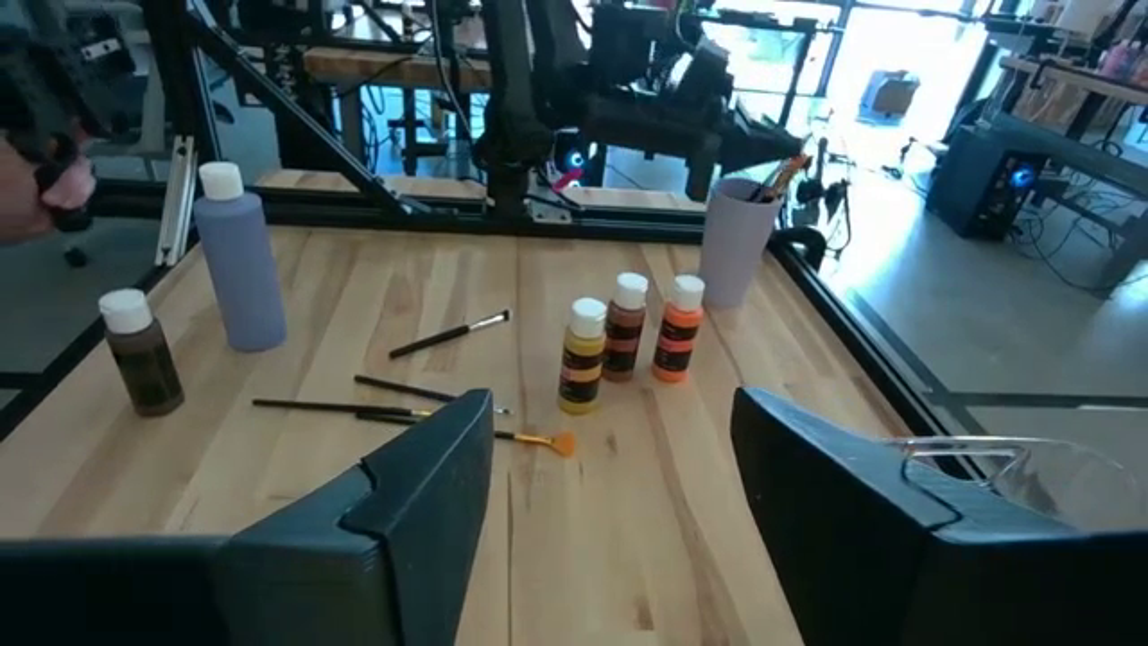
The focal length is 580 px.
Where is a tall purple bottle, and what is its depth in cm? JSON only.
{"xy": [228, 207], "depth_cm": 45.6}
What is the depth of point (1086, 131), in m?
3.257
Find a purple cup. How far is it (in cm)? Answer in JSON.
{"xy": [739, 218], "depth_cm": 60.6}
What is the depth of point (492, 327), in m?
0.592
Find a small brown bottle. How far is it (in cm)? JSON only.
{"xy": [137, 341], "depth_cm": 41.3}
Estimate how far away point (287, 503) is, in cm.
39.5
